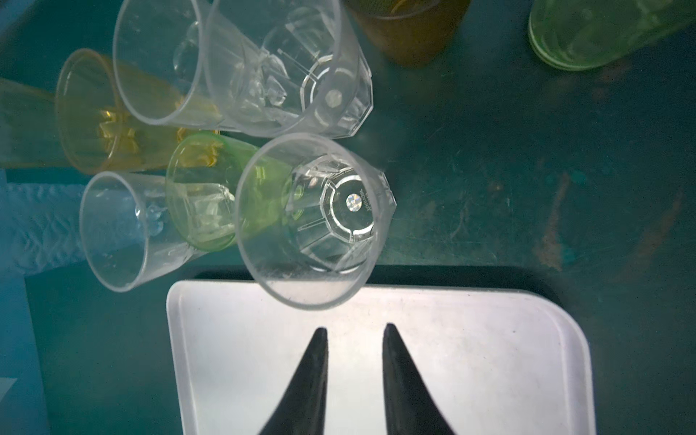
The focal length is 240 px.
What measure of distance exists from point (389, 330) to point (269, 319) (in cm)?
19.5

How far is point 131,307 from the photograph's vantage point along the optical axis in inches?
13.06

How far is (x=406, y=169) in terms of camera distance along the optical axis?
0.616 ft

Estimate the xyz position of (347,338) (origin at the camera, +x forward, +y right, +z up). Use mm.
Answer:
(213, -3, -114)

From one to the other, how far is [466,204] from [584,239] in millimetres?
70

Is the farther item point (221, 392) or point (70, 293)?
point (70, 293)

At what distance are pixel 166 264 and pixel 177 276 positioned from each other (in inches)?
5.16

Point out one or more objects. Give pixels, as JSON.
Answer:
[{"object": "green tumbler", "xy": [211, 193]}, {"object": "clear faceted tumbler", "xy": [312, 222]}]

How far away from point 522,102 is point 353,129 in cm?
11.6

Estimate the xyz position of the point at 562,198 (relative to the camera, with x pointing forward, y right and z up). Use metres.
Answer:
(0.154, 0.135, 0.000)

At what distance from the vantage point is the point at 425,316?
18.7cm

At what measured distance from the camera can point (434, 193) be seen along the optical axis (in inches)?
7.14

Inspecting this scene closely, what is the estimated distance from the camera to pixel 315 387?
2.58 inches

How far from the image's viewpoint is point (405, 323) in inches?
7.62

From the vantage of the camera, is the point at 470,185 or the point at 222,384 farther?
the point at 222,384

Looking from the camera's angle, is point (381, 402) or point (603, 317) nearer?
point (603, 317)

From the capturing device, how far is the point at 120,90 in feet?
0.523

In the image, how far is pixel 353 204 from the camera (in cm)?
20.1
